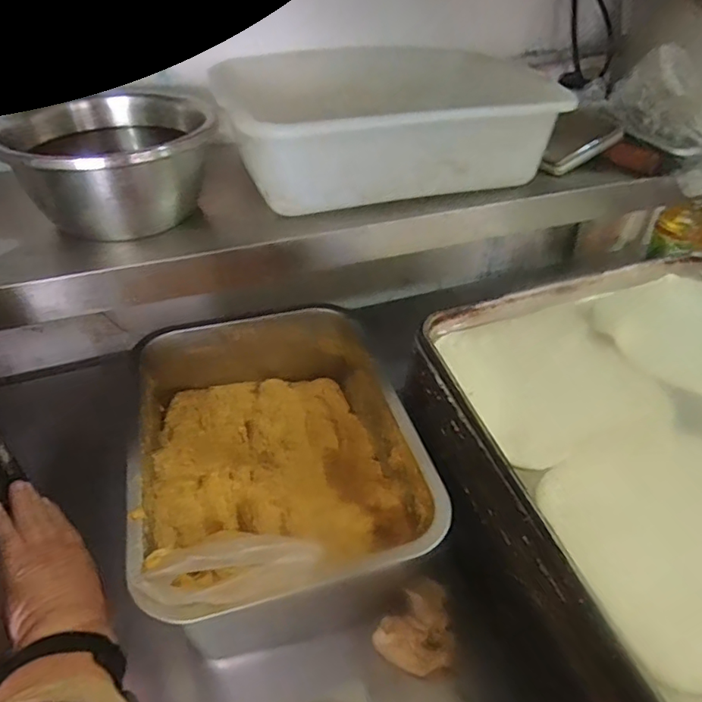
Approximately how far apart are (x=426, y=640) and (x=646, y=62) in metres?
0.650

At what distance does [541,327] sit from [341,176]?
278 mm

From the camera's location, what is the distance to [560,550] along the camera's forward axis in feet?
1.268

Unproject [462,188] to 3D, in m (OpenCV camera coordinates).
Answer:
(0.119, -0.173, 0.567)

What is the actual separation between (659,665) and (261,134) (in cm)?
49.4

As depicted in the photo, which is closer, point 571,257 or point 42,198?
point 42,198

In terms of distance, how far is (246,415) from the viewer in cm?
65.9

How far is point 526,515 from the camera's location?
1.347 feet

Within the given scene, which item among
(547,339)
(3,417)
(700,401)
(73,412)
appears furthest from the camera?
(73,412)

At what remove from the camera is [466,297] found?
1.057m

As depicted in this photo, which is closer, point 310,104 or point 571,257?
point 310,104

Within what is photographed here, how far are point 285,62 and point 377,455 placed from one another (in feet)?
1.542

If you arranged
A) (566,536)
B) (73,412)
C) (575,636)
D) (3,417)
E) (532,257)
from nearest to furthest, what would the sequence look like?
(575,636), (566,536), (3,417), (73,412), (532,257)

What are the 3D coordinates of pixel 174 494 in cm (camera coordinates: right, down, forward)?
(-16.9, 13.8, 51.1)

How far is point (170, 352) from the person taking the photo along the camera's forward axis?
62.3 cm

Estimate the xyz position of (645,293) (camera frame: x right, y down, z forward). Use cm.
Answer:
(33.9, -6.7, 61.2)

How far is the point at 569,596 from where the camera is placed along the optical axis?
37.5cm

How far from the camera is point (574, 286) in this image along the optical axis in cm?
62.2

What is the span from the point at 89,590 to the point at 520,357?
45.2 cm

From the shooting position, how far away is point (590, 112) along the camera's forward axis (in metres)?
0.663

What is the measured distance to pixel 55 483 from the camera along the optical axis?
2.522 ft

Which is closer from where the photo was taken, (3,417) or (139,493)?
(139,493)

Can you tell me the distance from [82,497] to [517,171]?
2.441 feet
